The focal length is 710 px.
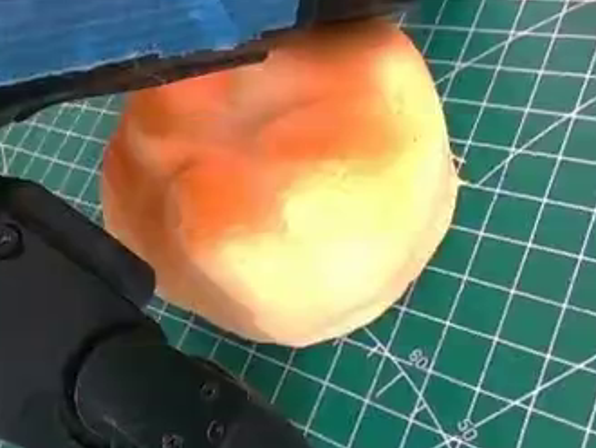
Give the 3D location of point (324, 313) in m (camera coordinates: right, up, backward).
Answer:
(0.004, -0.015, -0.125)

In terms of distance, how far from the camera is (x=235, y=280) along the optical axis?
12.1 cm

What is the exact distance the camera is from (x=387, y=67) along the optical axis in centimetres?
12.3

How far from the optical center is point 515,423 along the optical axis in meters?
0.13

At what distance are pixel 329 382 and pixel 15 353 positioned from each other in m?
0.08

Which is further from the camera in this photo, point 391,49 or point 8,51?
point 391,49

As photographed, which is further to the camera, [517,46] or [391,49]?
[517,46]

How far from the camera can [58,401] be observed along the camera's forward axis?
0.286 feet

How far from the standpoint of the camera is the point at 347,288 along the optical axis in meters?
0.12

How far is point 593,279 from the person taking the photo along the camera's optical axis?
13.1cm

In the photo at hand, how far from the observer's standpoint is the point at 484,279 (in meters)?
0.14

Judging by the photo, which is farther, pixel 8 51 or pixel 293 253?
pixel 293 253

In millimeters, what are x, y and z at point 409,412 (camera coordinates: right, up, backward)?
(21, -35, -136)

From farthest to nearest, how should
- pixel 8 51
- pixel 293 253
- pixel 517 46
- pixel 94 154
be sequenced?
pixel 94 154
pixel 517 46
pixel 293 253
pixel 8 51

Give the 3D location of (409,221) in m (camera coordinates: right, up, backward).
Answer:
(0.020, 0.001, -0.126)

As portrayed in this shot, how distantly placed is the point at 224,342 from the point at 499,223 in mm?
65

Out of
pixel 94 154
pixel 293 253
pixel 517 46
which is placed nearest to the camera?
pixel 293 253

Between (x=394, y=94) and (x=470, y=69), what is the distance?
0.04 metres

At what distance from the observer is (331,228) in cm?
12.0

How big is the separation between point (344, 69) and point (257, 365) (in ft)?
0.23

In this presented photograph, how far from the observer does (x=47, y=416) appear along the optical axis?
0.285 feet
